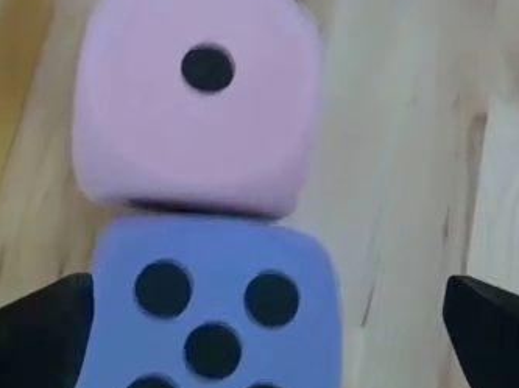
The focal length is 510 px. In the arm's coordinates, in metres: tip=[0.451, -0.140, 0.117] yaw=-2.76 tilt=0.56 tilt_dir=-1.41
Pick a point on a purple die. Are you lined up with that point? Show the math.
Purple die: at (211, 346)
Spot straight below the gripper: (241, 294)
Gap right in the image: about -0.009 m
Gap up in the image: about -0.015 m
Image right, in the arm's axes = (cos(yaw), sin(yaw)) = (cos(-2.76), sin(-2.76)) = (-0.928, -0.372)
Image up, in the arm's axes = (-sin(yaw), cos(yaw)) = (0.372, -0.928)
Move = gap right * image right + gap up * image up = -0.009 * (-0.928, -0.372) + (-0.015) * (0.372, -0.928) = (0.003, 0.017) m
Target = tip + move = (0.451, -0.140) + (0.003, 0.017) = (0.454, -0.123) m
Length of the move = sqrt(0.003^2 + 0.017^2) = 0.017 m
Lined up (within 0.02 m)? 0.017 < 0.02, so yes
